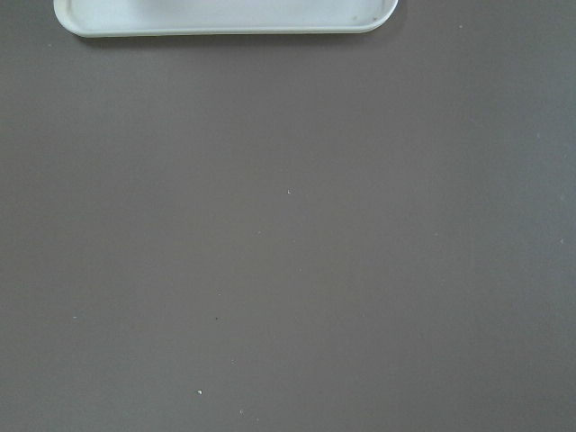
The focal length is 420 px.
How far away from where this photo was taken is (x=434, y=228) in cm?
34.3

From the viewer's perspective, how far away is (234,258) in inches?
13.92

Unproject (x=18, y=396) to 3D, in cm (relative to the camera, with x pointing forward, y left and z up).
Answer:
(35.7, 23.2, -15.3)

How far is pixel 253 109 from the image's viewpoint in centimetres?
36.5

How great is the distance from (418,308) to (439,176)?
0.358ft

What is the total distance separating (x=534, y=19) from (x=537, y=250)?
19.6 cm

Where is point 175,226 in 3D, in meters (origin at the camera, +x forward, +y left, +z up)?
(0.360, 0.098, -0.007)

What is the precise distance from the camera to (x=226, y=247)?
35.5 centimetres

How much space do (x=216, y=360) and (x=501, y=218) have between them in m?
0.26

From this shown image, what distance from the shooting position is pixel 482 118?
34.8 centimetres

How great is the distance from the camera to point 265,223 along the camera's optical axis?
1.162ft

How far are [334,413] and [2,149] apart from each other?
37.2 centimetres

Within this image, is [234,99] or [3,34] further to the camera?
[3,34]

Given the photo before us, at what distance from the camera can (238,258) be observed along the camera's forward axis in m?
0.35

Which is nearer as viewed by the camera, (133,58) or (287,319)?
(287,319)

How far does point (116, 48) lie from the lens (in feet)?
1.25

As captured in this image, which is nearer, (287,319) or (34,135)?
(287,319)
